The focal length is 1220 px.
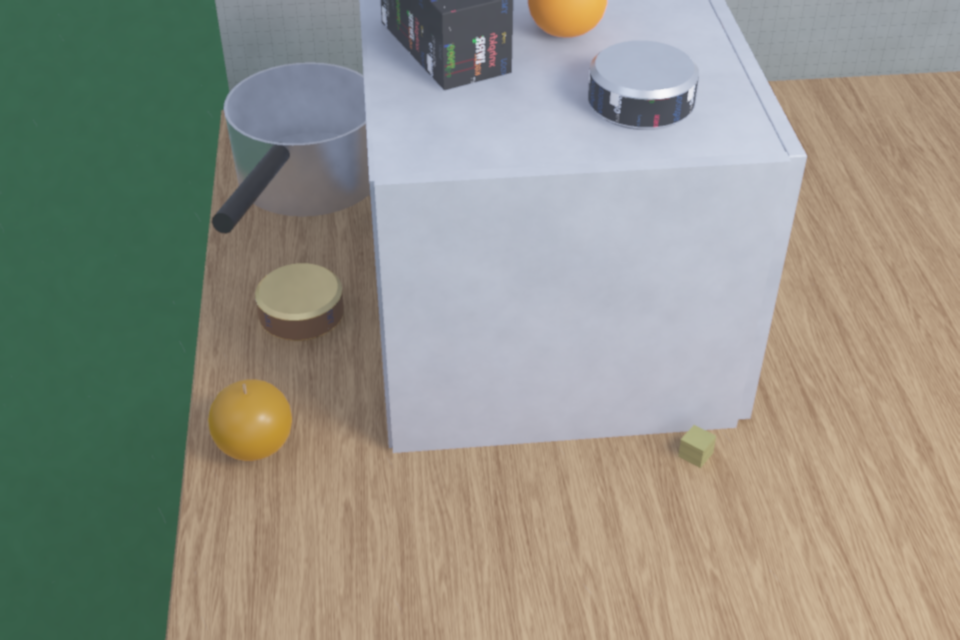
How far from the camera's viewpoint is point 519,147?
0.925 metres

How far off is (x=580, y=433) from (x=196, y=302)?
1265 millimetres

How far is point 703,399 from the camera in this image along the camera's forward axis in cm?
107.5

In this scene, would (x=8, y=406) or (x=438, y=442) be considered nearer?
(x=438, y=442)

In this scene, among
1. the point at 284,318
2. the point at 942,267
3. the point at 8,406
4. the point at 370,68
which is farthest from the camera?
the point at 8,406

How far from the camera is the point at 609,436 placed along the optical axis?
3.593 feet

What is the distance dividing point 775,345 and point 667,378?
7.27 inches

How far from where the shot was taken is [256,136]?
1.421 metres

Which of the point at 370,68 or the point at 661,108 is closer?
the point at 661,108

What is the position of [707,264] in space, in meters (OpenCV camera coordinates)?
(0.181, -0.044, 0.970)

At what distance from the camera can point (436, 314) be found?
3.205 ft

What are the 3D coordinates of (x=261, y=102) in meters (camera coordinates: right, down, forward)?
(-0.252, -0.251, 1.405)

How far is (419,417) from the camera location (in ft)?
3.459

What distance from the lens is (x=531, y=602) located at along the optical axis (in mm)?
963

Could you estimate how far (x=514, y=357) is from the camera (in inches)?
40.06

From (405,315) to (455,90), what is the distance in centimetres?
18.7

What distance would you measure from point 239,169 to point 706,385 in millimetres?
586
